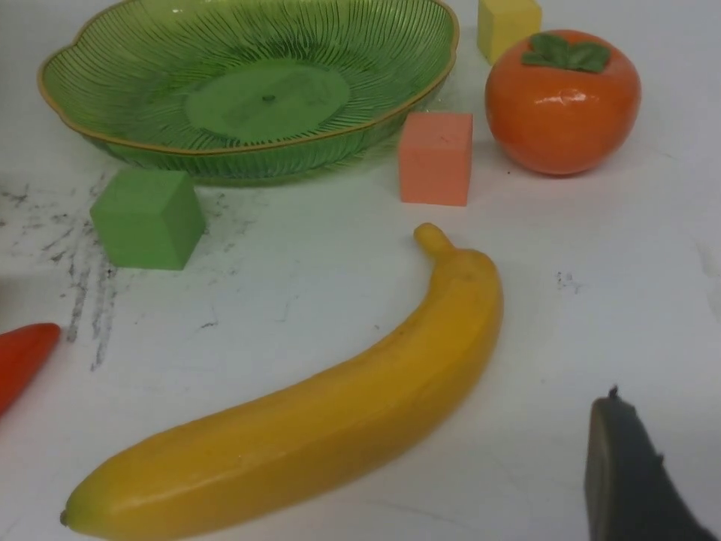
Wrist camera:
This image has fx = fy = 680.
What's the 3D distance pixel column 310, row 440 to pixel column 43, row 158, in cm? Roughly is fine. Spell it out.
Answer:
Twenty-nine centimetres.
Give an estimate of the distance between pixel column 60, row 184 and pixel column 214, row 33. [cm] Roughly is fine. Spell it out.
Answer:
Seventeen centimetres.
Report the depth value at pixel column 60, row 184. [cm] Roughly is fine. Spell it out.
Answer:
Forty centimetres.
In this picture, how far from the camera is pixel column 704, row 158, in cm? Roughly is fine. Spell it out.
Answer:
Thirty-six centimetres.
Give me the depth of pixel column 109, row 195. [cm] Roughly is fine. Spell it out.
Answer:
Thirty-three centimetres.
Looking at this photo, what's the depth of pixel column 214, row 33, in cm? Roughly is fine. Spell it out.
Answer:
Fifty centimetres.
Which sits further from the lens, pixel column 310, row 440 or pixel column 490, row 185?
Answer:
Pixel column 490, row 185.
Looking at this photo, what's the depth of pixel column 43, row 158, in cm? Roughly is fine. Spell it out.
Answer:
Forty-three centimetres.
